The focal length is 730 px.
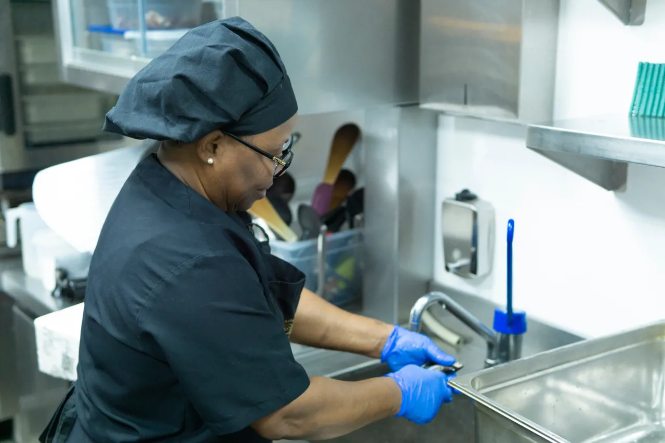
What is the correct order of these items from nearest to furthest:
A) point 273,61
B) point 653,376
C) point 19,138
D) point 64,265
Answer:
point 273,61
point 653,376
point 64,265
point 19,138

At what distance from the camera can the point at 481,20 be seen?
149 cm

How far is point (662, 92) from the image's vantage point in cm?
129

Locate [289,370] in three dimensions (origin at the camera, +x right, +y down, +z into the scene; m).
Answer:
(-0.06, 0.21, 1.02)

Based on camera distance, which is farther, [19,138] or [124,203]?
[19,138]

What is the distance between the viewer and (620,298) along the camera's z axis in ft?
4.82

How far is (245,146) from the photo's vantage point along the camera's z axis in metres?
1.04

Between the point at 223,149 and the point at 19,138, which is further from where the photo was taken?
the point at 19,138

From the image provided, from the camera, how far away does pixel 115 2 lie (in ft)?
6.21

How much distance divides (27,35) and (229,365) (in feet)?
6.14

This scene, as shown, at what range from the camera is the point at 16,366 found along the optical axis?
2242 millimetres

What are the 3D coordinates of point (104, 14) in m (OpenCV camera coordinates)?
(-0.65, -0.59, 2.05)

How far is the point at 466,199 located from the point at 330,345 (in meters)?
0.51

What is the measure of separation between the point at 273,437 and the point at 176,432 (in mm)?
146

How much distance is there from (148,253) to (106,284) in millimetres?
96

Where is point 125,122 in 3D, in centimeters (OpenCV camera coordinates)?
(-29, -14, 100)

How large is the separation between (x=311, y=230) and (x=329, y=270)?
0.40 ft

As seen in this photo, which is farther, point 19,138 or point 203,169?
point 19,138

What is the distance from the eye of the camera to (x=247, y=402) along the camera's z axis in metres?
0.99

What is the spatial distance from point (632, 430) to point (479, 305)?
51 centimetres

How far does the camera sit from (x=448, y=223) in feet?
5.74

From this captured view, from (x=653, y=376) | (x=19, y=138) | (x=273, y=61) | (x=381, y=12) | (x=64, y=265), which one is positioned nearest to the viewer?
(x=273, y=61)

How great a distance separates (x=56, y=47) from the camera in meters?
2.18
